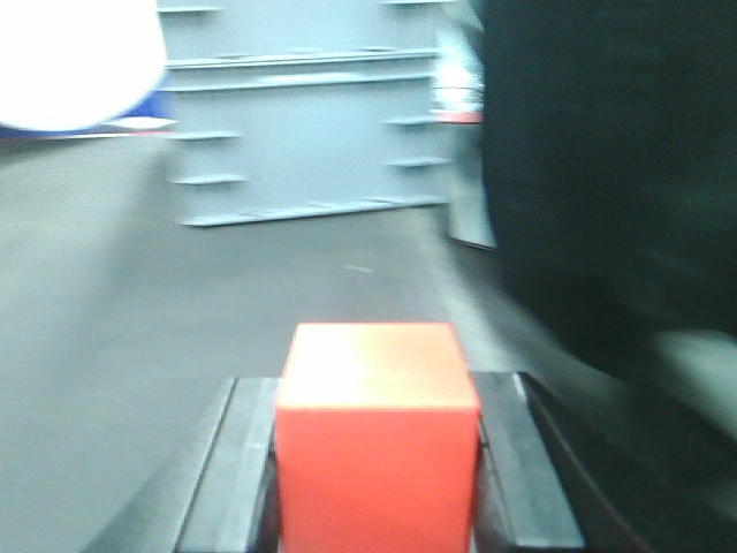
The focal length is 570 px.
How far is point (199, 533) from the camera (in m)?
0.07
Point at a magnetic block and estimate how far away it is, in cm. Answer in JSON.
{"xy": [377, 400], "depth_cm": 8.7}
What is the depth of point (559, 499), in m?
0.07
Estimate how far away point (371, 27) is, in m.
0.78
